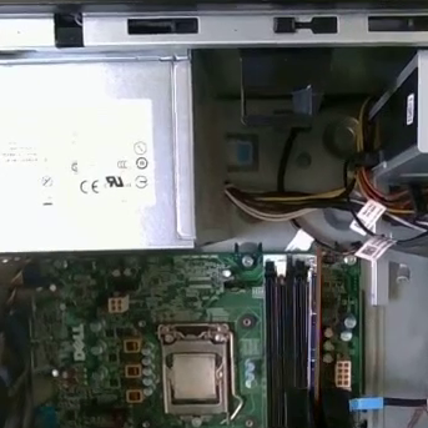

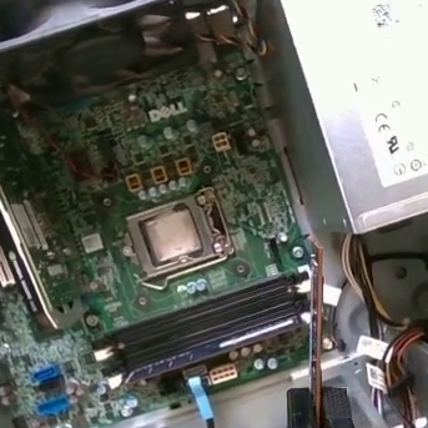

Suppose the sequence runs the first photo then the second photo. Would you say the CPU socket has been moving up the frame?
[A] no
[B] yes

[B]

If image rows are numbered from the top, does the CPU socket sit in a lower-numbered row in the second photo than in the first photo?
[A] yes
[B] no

[A]

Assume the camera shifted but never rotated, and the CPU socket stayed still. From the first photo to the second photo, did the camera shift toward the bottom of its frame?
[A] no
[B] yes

[B]

